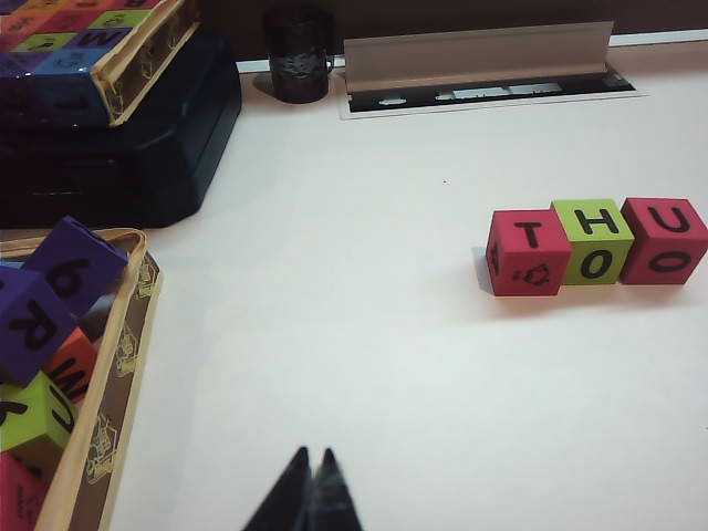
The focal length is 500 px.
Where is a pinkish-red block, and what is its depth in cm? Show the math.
Position in the image: (529, 249)
Opposite edges: (527, 211), (529, 295)
Span in pixels = √((529 − 527)² + (295 − 211)²) = 84 px
True span ≈ 6.8 cm
Distance from the camera = focal length × true span / span in pixels = 500 × 6.8 / 84 = 40.5 cm
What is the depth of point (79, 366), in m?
0.340
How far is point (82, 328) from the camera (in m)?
0.393
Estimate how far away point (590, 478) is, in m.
0.304
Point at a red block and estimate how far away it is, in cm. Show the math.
Position in the image: (669, 231)
Opposite edges: (664, 198), (664, 283)
Span in pixels = 283 − 198 = 85 px
True span ≈ 6.9 cm
Distance from the camera = focal length × true span / span in pixels = 500 × 6.9 / 85 = 40.6 cm
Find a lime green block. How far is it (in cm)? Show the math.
Position in the image: (599, 232)
Opposite edges: (592, 199), (592, 283)
Span in pixels = 283 − 199 = 84 px
True span ≈ 6.9 cm
Distance from the camera = focal length × true span / span in pixels = 500 × 6.9 / 84 = 41.1 cm
